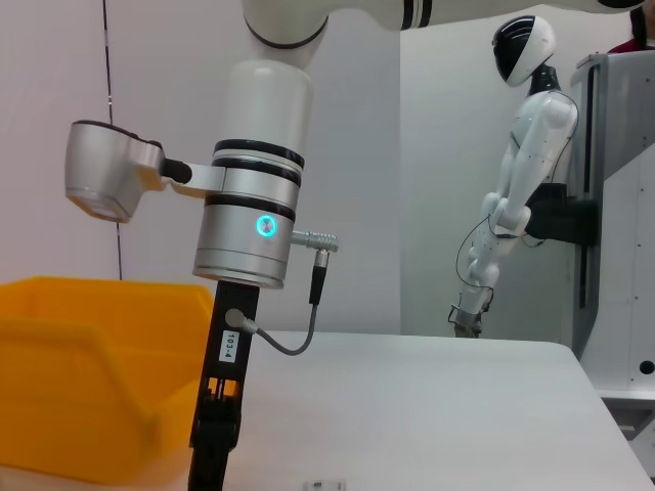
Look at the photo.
Say which is nearer to the lens: point column 425, row 224 or point column 67, row 78.
(1) point column 67, row 78
(2) point column 425, row 224
Answer:
1
I need the actual distance from point column 67, row 78 to point column 603, row 284, not the on-screen one.
(1) 3.09 meters
(2) 1.60 meters
(3) 0.83 meters
(4) 5.96 meters
Answer:
2
How much extra depth does point column 603, row 284 have over point column 197, row 69?
(1) 0.71 meters
(2) 1.01 meters
Answer:
2
Need to know if point column 651, row 195 is further from the camera than point column 433, row 366.
(1) No
(2) Yes
Answer:
2
